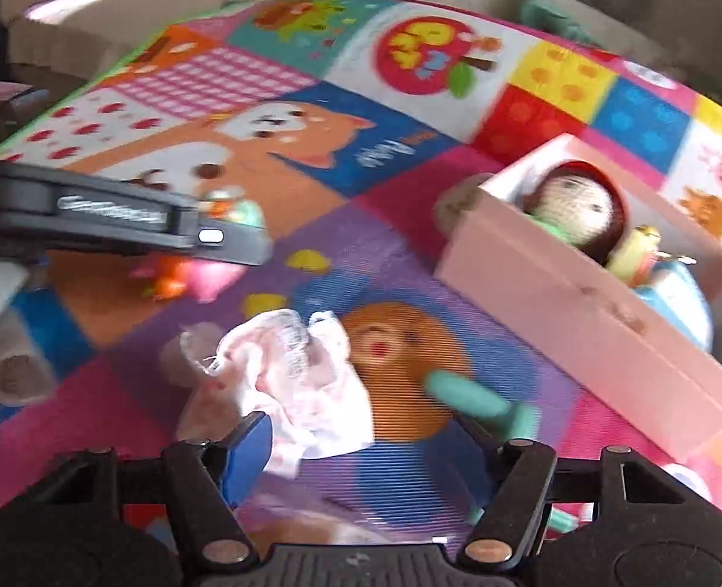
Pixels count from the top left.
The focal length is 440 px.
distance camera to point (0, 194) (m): 0.094
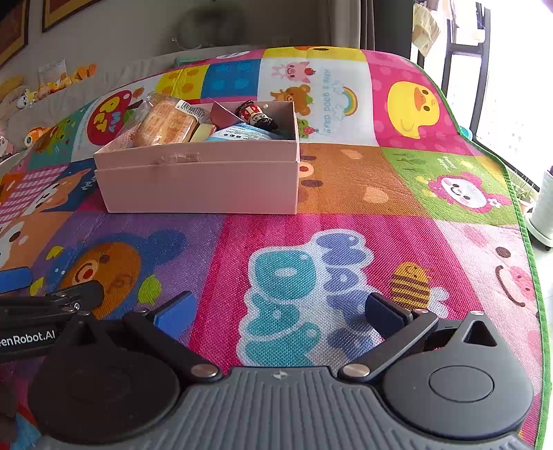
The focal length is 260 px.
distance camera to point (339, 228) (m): 0.211
